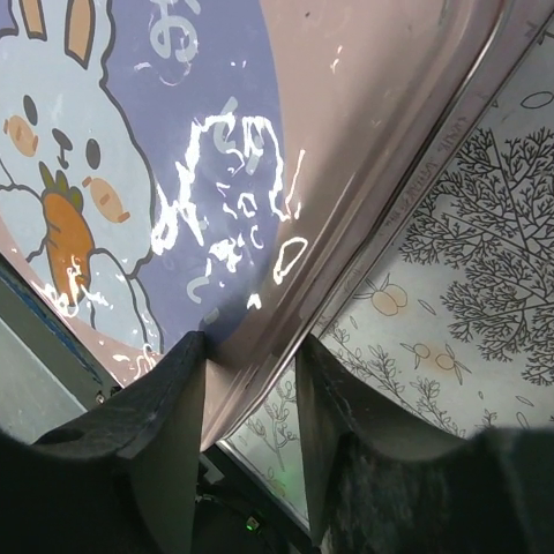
Input: Euclidean distance, fingertips → the pink rabbit-lidded metal tin seen at (191, 147)? Round it.
Output: The gap is 6 centimeters.
